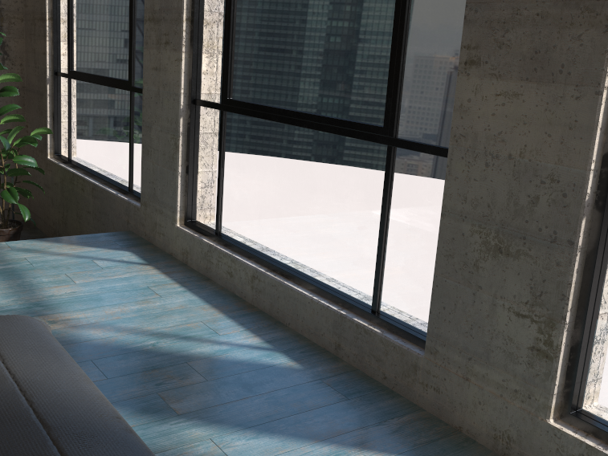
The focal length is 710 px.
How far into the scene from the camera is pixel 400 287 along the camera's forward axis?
2439 millimetres

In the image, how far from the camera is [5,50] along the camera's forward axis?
5581mm

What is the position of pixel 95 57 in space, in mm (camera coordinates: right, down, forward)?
(-1364, -1115, 4604)

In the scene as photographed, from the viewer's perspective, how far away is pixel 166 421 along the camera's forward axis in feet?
6.86

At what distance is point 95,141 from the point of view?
4.72 meters

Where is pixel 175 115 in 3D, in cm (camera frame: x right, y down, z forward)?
(-65, -57, 356)

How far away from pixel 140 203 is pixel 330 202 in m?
1.75

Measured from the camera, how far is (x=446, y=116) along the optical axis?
2.20m

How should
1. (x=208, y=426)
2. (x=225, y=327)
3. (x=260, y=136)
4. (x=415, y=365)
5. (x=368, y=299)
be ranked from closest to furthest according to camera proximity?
1. (x=208, y=426)
2. (x=415, y=365)
3. (x=368, y=299)
4. (x=225, y=327)
5. (x=260, y=136)

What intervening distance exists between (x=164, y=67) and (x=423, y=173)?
183cm

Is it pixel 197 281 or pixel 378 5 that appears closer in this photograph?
pixel 378 5

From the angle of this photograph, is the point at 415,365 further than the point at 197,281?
No

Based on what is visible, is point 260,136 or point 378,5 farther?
point 260,136

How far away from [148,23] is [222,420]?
237 centimetres

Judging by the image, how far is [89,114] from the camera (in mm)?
4776

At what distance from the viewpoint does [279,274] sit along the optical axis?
299 cm

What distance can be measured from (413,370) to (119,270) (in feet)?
5.55

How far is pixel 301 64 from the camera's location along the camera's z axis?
279 cm

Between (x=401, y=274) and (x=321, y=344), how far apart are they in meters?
0.48

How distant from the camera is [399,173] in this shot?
7.85 ft

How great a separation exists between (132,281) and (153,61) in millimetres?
1209

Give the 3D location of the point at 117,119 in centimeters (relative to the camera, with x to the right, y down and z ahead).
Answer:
(-116, -67, 438)

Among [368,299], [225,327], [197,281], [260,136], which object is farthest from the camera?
[197,281]
